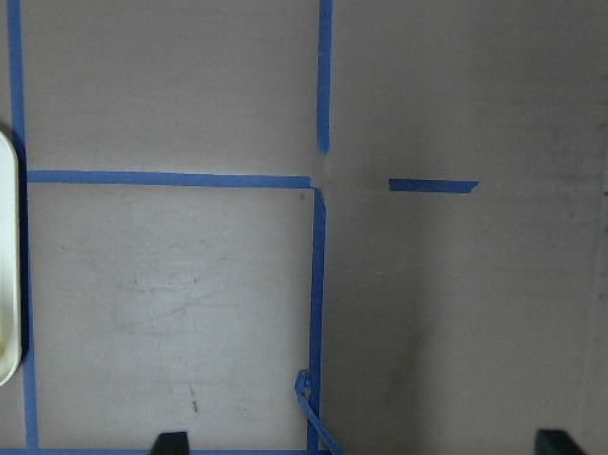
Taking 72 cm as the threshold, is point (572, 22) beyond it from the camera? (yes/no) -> no
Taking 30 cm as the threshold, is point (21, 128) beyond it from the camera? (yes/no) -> yes
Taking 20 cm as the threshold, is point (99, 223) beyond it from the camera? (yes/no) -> yes
